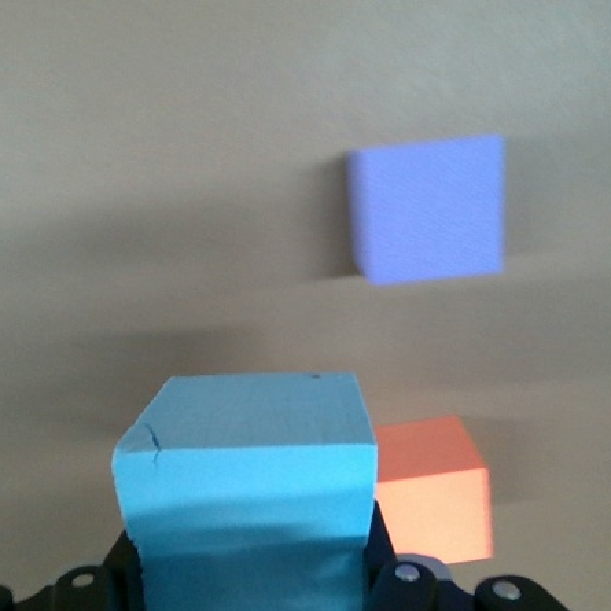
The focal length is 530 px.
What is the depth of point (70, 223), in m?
0.297
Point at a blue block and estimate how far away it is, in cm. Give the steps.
Location: (426, 202)
Opposite edges: (423, 143), (437, 278)
Size in pixels = √((437 - 423)² + (278 - 143)²) = 136 px
Physical size ≈ 5.9 cm
Distance from the camera = focal length · physical size / size in pixels = 530 · 5.9 / 136 = 23.0 cm
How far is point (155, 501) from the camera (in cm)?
12.8
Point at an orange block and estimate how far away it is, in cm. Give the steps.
Location: (433, 483)
Opposite edges: (428, 418), (436, 558)
Size in pixels = √((436 - 428)² + (558 - 418)²) = 140 px
Physical size ≈ 8.2 cm
Distance from the camera = focal length · physical size / size in pixels = 530 · 8.2 / 140 = 31.0 cm
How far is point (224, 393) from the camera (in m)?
0.162
